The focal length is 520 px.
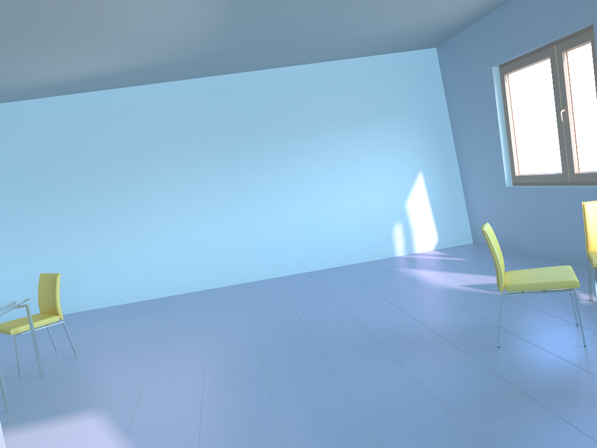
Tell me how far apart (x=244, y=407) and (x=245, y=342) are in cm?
115

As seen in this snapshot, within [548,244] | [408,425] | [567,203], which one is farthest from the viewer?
[548,244]

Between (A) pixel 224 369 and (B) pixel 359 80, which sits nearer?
(A) pixel 224 369

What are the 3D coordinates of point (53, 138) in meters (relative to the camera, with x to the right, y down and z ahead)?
(-2.79, -0.98, 5.90)

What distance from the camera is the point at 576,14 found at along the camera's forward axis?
13.4 feet

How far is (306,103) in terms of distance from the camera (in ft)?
20.7

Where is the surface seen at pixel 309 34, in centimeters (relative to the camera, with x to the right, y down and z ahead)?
(11, -183, 498)

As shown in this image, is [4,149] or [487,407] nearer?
[487,407]

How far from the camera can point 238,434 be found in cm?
250

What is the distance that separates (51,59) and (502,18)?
4.24 meters

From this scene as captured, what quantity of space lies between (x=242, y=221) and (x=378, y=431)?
4.10 metres

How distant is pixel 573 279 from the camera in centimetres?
286

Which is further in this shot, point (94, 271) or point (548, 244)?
point (94, 271)

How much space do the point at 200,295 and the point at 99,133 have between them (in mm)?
2201

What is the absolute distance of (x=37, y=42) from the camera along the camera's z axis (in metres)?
3.98

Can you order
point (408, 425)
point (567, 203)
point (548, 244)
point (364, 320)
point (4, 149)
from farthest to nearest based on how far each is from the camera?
point (4, 149)
point (548, 244)
point (567, 203)
point (364, 320)
point (408, 425)

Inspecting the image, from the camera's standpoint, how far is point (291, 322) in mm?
4259

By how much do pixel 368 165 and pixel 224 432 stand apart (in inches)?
172

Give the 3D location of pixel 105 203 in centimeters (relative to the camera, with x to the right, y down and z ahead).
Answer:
(-224, -23, 600)

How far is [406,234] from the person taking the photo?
639 centimetres

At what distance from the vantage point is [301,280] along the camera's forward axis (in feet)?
19.2

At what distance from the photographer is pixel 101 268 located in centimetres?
605

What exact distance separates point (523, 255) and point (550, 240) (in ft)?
1.54
